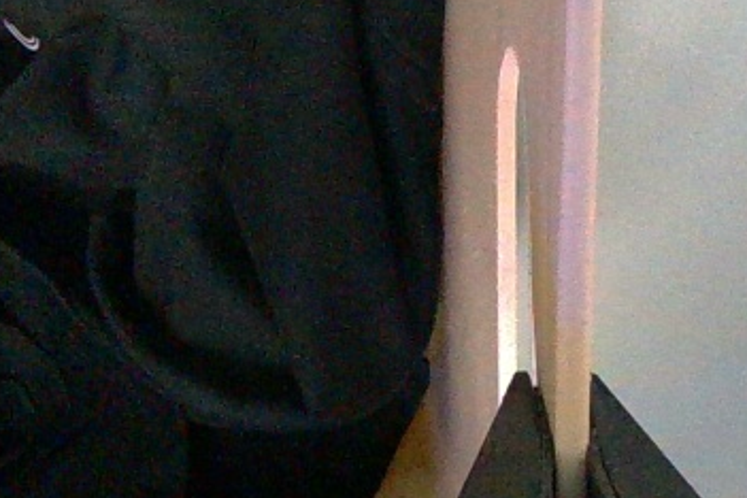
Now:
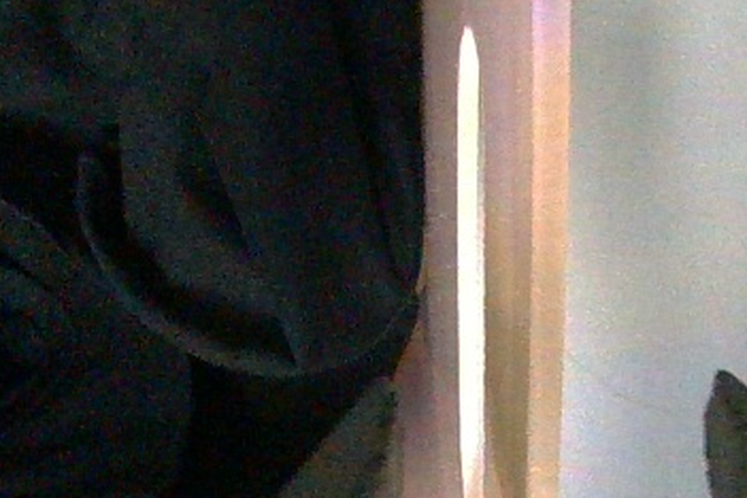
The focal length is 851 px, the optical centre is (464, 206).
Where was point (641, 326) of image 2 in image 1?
hidden
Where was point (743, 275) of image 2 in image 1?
[716, 407]
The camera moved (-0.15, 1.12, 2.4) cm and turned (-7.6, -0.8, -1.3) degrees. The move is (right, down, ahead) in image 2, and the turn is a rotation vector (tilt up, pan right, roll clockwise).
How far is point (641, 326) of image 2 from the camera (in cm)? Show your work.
In image 1: hidden, so can't triangulate
Depth ≈ 32.3 cm
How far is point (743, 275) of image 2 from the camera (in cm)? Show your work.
In image 1: (716, 407)
Lens distortion: small
With the camera's turn undone = (716, 407) rotated by (7.6, 0.8, 1.3) degrees = (720, 297)
Disparity in x = 720 - 743 = -23 px
Pixels from centre = 720 - 464 = 256 px
Depth = (focal length · move right - pixels from centre · move ahead) / disparity = (851 · (-0.15) - 256 · 2.4) / (-23) = (-127.65 - 614.4) / (-23) = -742.05 / (-23) = 32.3 cm
